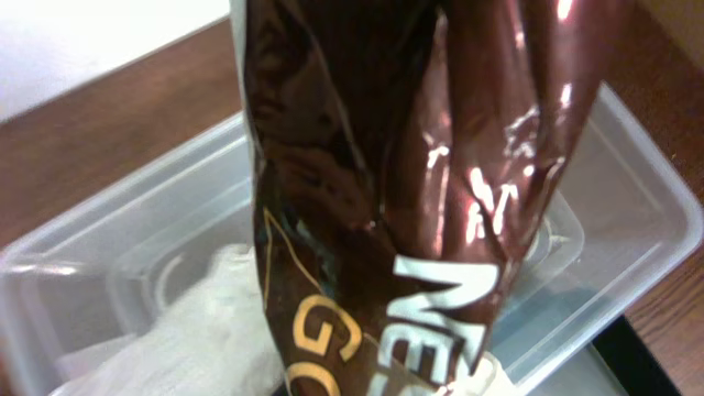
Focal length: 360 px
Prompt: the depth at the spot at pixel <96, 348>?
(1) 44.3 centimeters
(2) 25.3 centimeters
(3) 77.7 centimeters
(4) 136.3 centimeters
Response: 2

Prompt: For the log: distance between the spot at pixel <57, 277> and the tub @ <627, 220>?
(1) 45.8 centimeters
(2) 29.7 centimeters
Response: 1

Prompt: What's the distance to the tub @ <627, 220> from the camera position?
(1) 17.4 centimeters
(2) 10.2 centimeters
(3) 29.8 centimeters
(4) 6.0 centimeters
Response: 3

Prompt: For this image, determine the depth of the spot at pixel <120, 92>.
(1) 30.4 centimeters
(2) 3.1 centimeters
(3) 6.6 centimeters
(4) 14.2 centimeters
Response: 1

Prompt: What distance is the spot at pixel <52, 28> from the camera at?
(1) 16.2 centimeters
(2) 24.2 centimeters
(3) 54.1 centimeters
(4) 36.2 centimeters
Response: 2

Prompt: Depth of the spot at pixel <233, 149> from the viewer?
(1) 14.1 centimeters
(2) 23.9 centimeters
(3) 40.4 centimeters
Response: 2

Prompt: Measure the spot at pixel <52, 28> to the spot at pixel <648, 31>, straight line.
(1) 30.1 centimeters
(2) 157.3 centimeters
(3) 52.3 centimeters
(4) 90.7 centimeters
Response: 3

